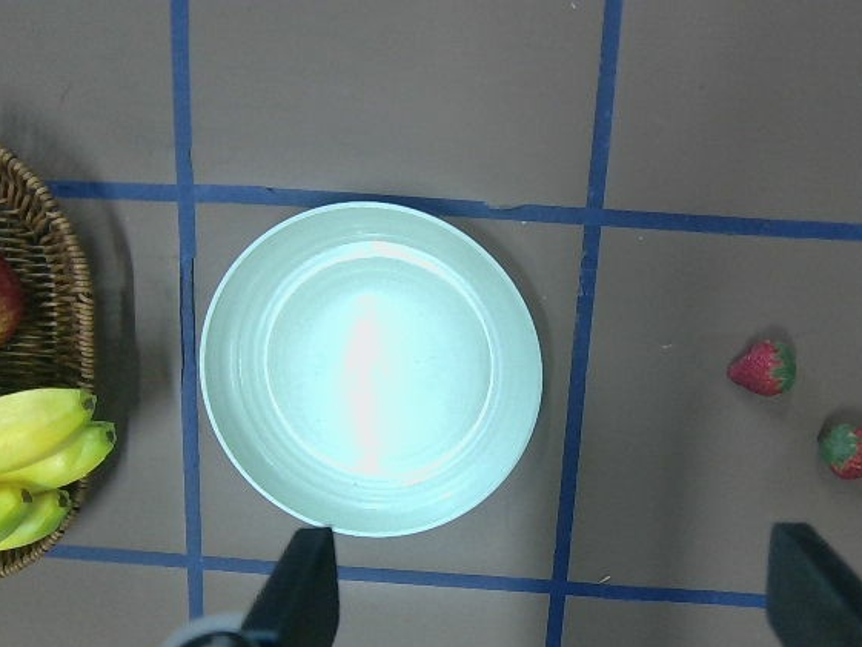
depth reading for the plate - 0.432 metres.
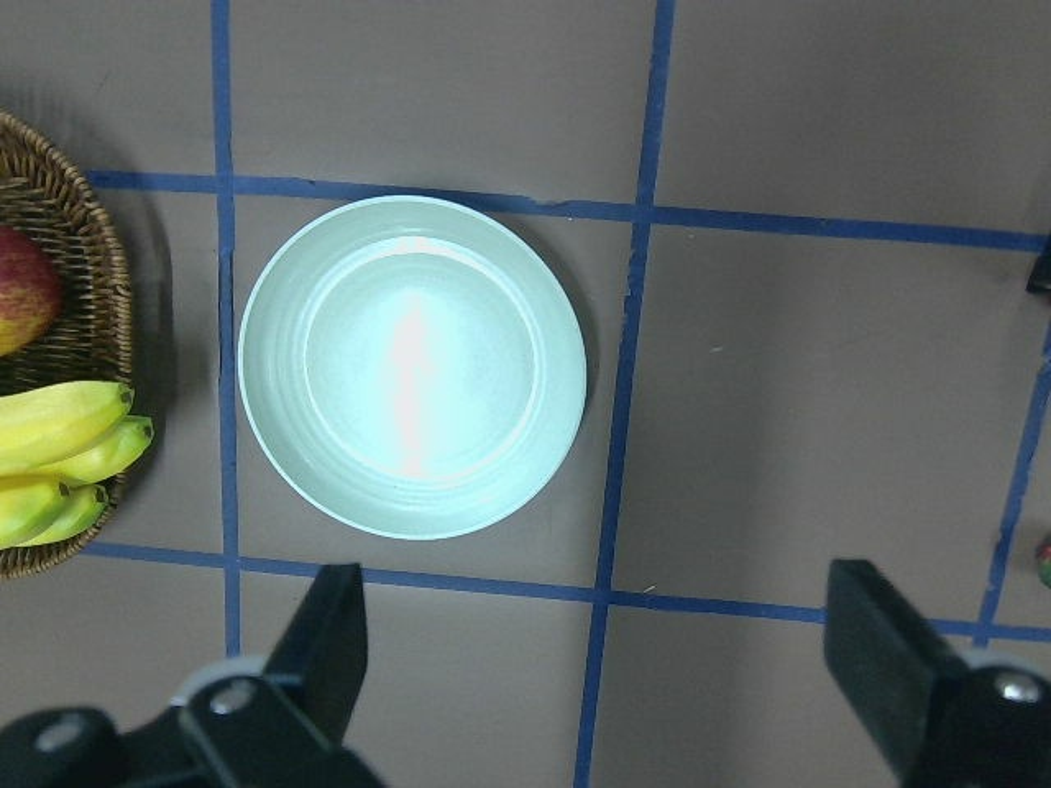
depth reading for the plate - 0.452 metres.
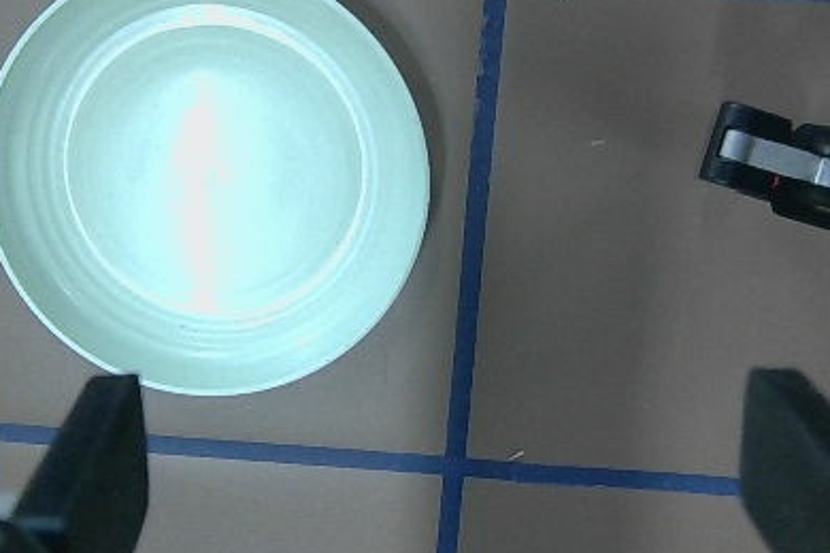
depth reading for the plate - 0.453 metres.
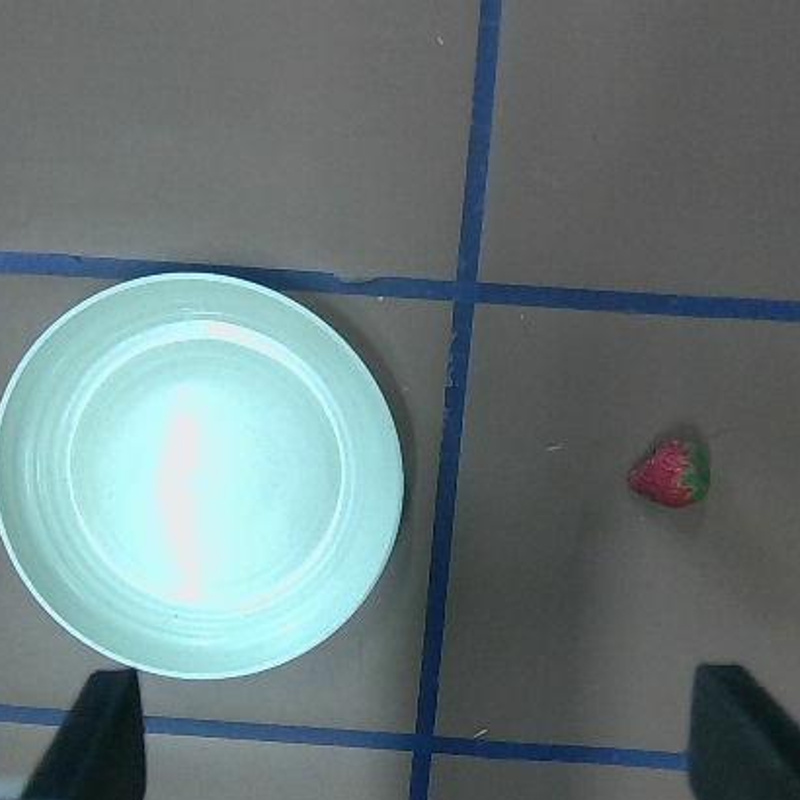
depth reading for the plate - 0.454 metres.
